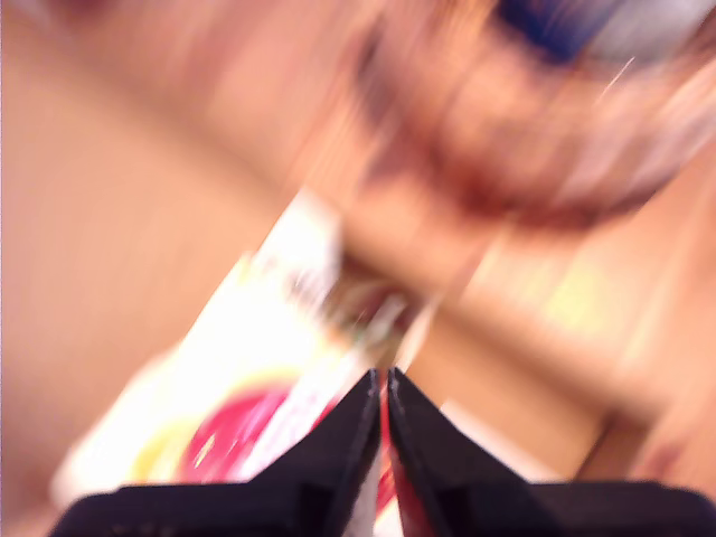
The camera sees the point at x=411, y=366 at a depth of 299 millimetres.
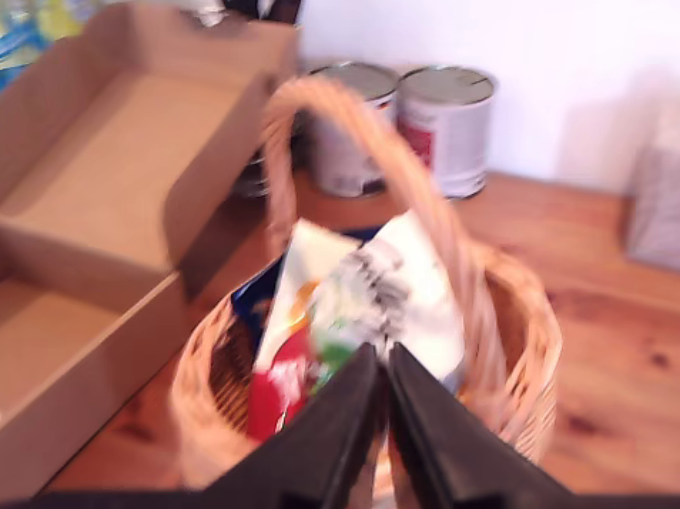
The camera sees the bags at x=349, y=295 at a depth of 312 millimetres.
